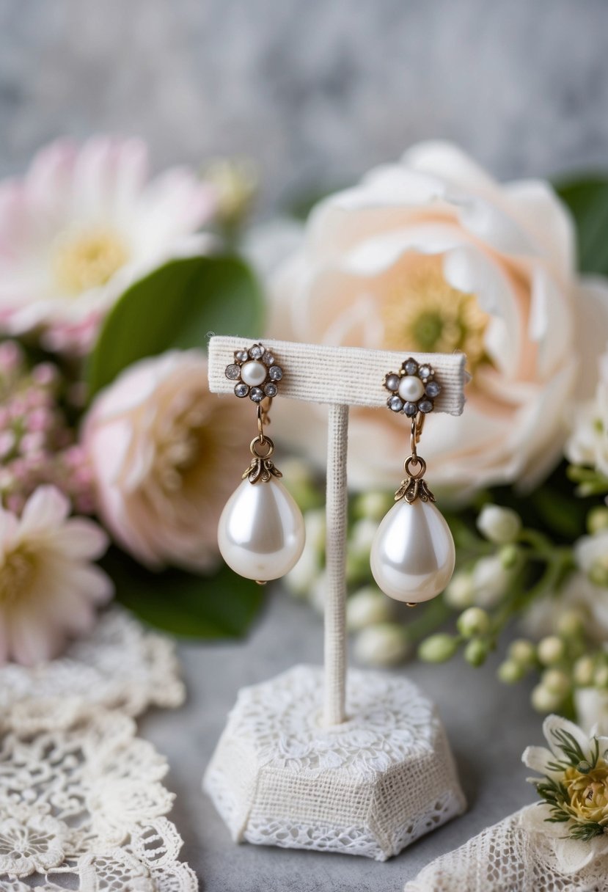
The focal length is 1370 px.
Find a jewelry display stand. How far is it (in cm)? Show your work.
Pixel: (328, 711)
Endpoints: (331, 851), (339, 348)
Apparent span = √((339 − 331)² + (851 − 348)²) = 503 px
True span ≈ 8.5 cm
Distance = focal length × true span / apparent span = 1370 × 8.5 / 503 = 23.2 cm
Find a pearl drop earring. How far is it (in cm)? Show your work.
Pixel: (416, 510)
Endpoints: (412, 359), (414, 605)
Apparent span = √((414 − 412)² + (605 − 359)²) = 246 px
True span ≈ 3.9 cm
Distance = focal length × true span / apparent span = 1370 × 3.9 / 246 = 21.7 cm
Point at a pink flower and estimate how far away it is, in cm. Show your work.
Pixel: (166, 458)
Endpoints: (165, 353), (166, 562)
Apparent span = √((166 − 165)² + (562 − 353)²) = 209 px
True span ≈ 4.5 cm
Distance = focal length × true span / apparent span = 1370 × 4.5 / 209 = 29.5 cm
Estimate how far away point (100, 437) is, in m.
0.289
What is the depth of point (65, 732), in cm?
25.9
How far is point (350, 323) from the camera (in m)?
0.288
